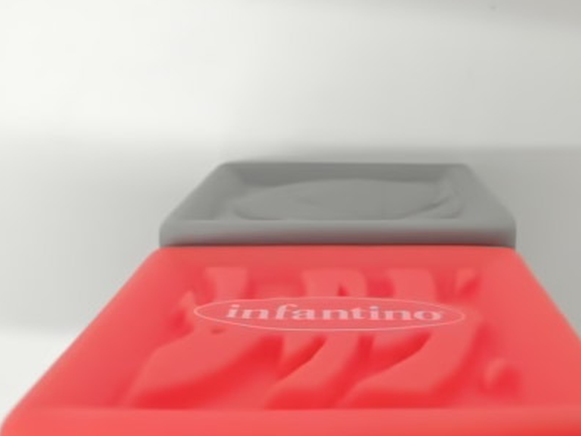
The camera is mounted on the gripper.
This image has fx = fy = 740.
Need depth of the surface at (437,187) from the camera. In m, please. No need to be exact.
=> 0.15 m
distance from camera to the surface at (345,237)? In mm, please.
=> 116 mm
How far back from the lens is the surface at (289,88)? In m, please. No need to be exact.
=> 0.16 m
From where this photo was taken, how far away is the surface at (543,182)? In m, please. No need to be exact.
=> 0.16 m
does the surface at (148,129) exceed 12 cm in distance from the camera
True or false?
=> true
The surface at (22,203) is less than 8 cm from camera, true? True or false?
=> false
